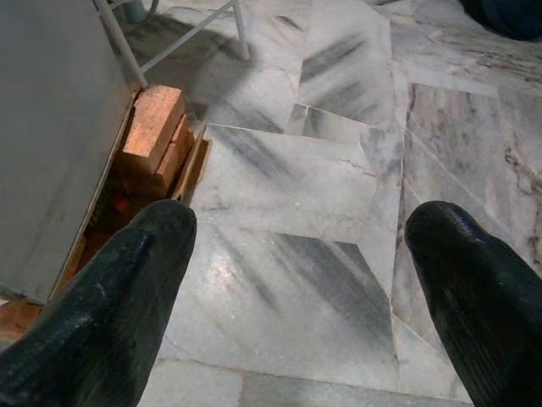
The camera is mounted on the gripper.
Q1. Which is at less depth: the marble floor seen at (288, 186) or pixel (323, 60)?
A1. the marble floor seen at (288, 186)

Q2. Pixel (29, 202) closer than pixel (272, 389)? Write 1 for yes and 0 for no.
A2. 1

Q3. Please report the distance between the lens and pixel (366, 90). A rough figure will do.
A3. 109 cm

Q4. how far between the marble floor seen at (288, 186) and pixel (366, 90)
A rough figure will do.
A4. 45 cm

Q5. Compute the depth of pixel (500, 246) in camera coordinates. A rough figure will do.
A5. 7 cm

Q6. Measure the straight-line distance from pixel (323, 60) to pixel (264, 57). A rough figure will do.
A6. 20 cm

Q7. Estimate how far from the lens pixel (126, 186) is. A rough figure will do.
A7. 80 cm

